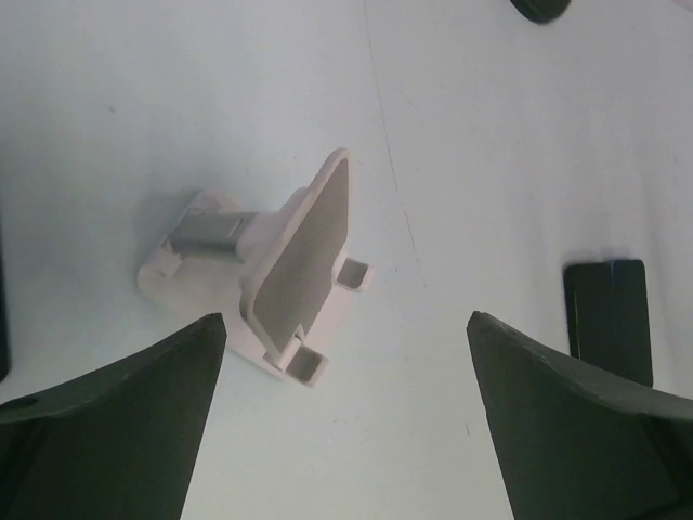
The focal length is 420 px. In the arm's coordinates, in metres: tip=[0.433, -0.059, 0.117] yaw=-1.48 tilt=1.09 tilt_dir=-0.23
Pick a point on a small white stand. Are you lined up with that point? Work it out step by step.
Small white stand: at (287, 276)
Where the gripper would land, going straight down: (306, 314)
Error right in the picture ≈ -0.023 m
Error up in the picture ≈ 0.011 m
Picture right, in the arm's axes = (cos(yaw), sin(yaw)) = (cos(-1.48), sin(-1.48)) = (0.091, -0.996)
Picture up, in the arm's axes = (-sin(yaw), cos(yaw)) = (0.996, 0.091)
Move = error right * picture right + error up * picture up = -0.023 * (0.091, -0.996) + 0.011 * (0.996, 0.091) = (0.009, 0.024) m
Target = tip + move = (0.433, -0.059) + (0.009, 0.024) = (0.442, -0.035) m
Distance to move = sqrt(0.009^2 + 0.024^2) = 0.026 m
Lined up (within 0.02 m)? 0.026 >= 0.02, so no
